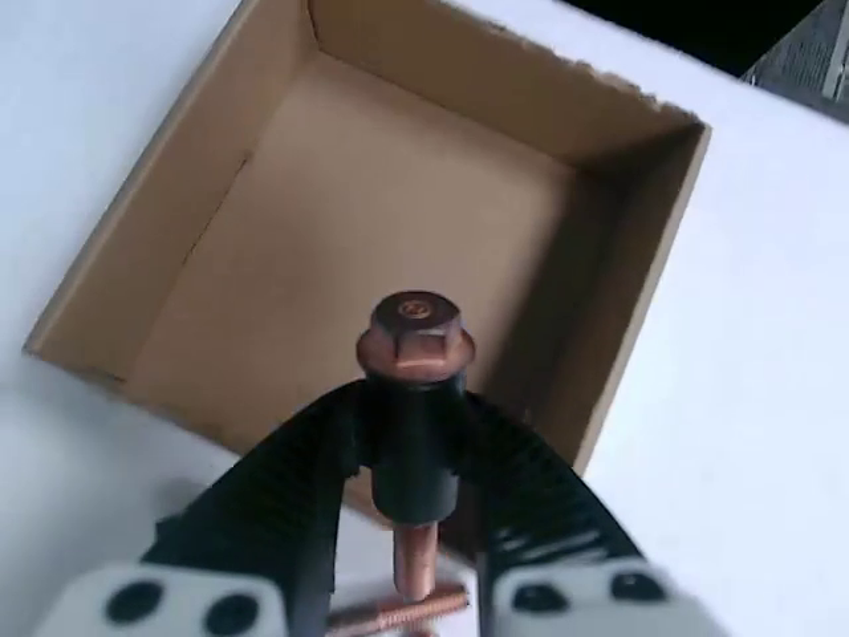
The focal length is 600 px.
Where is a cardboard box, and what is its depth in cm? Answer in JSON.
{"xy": [332, 199], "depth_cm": 23.6}
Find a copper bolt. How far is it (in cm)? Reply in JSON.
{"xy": [414, 332], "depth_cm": 11.1}
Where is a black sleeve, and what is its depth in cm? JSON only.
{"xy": [411, 478], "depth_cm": 12.6}
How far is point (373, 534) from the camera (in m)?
0.205
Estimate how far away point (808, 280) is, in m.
0.243
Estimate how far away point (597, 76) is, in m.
0.197
